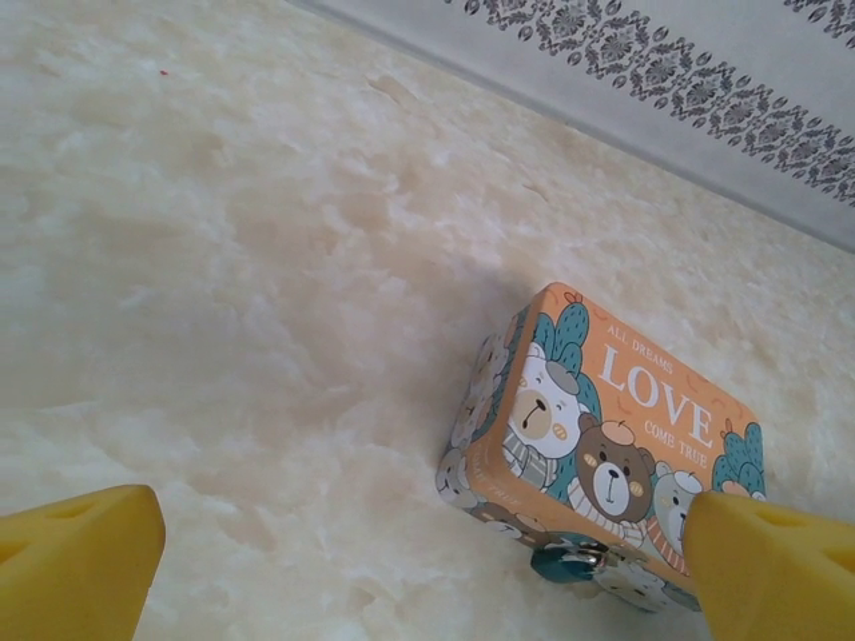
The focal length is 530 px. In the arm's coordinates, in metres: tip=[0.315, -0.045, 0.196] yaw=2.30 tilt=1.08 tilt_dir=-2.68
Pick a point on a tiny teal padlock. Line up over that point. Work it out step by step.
Tiny teal padlock: pixel (565, 560)
Where the gripper would land: (237, 594)
Error right in the image ≈ 0.162 m
Error up in the image ≈ 0.021 m
Image right, in the arm's axes = (cos(yaw), sin(yaw)) = (cos(2.30), sin(2.30)) = (-0.666, 0.746)
Image up, in the arm's axes = (-sin(yaw), cos(yaw)) = (-0.746, -0.666)
Move = error right · image right + error up · image up = 0.162 · (-0.666, 0.746) + 0.021 · (-0.746, -0.666) = (-0.124, 0.107) m
Goal = tip + move = (0.315, -0.045) + (-0.124, 0.107) = (0.191, 0.062) m
Length of the move = √((-0.124)² + 0.107²) = 0.164 m
Lined up before the move (within 0.02 m)? 0.164 ≥ 0.02, so no
